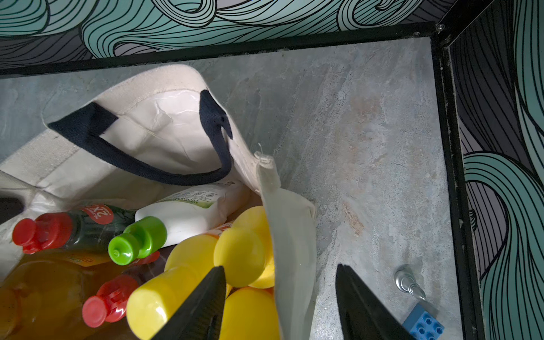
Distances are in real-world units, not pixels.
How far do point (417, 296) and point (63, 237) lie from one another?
0.444 m

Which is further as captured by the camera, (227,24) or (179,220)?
(227,24)

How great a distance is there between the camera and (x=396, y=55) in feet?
1.177

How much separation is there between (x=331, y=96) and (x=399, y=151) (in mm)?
151

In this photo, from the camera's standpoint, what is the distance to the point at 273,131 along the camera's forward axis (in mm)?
362

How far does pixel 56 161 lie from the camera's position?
19.1cm

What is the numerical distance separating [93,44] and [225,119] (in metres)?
0.500

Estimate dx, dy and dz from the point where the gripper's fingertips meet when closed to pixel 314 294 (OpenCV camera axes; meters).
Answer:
(0.061, 0.140, 0.215)

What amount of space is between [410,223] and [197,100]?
1.161 ft

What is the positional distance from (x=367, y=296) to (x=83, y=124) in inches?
9.80

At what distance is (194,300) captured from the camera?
7.6 centimetres

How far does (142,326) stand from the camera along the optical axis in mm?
107

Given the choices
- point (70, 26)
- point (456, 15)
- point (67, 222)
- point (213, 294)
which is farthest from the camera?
point (70, 26)

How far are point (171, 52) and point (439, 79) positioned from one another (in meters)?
0.536

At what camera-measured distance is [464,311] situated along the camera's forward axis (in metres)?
0.293

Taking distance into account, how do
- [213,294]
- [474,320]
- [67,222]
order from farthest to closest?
[474,320], [67,222], [213,294]

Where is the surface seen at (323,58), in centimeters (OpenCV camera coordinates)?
(9.0, -20.0, 37.4)

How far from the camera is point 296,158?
1.135ft

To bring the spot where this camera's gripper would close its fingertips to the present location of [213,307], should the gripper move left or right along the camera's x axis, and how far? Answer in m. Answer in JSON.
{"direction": "left", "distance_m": 0.030}

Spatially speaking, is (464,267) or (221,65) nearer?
(464,267)

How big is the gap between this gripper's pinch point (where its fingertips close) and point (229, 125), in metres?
0.115

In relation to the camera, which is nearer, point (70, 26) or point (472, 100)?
point (472, 100)

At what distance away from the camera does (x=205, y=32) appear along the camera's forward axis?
1.301 feet

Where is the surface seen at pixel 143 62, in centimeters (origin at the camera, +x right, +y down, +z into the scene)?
(-29.5, -21.7, 42.1)

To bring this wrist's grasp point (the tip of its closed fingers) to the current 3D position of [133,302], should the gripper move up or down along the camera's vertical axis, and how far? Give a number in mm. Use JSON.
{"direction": "down", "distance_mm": 21}

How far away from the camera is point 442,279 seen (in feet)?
0.966

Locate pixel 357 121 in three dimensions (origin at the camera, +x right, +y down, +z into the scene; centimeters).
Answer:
(14.5, -7.9, 34.6)
